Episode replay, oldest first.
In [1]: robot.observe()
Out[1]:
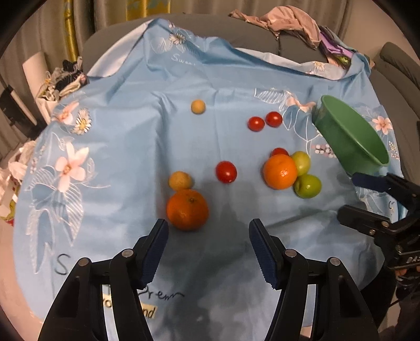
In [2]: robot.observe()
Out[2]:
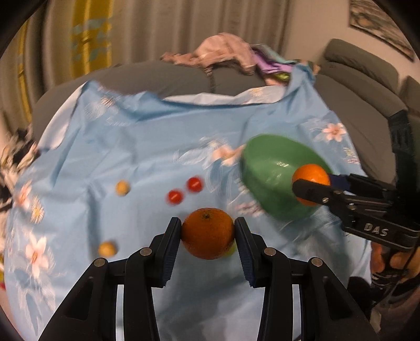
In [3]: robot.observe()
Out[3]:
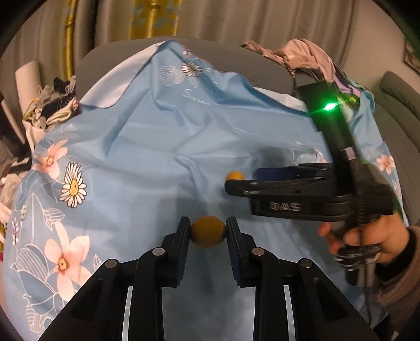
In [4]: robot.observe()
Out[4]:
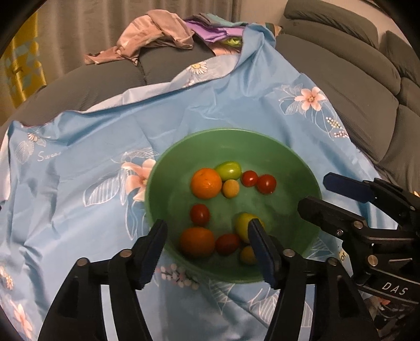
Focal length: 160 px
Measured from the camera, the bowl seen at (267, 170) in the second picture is 36.2 cm away.
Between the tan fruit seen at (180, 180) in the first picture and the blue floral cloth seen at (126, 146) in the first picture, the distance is 11.5 cm.
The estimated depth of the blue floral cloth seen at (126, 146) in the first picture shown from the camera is 21.9 cm.
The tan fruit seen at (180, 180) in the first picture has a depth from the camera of 17.8 cm.
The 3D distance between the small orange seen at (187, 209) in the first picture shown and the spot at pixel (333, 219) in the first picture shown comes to 17.0 cm.
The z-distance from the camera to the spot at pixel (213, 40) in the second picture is 50.1 cm.
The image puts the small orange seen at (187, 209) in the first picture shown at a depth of 14.6 cm.
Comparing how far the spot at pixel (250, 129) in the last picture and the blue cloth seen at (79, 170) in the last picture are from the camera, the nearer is the blue cloth seen at (79, 170) in the last picture.
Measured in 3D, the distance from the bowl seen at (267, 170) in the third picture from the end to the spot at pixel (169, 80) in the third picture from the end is 46.1 cm.
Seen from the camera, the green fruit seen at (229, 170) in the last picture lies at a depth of 24.8 cm.
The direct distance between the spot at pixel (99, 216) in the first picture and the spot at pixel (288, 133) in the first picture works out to 33.5 cm.
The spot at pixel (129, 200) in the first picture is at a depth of 17.6 cm.
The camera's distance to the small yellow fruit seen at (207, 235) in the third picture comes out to 10.5 cm.
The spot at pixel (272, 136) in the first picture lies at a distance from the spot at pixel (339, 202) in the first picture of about 16.0 cm.
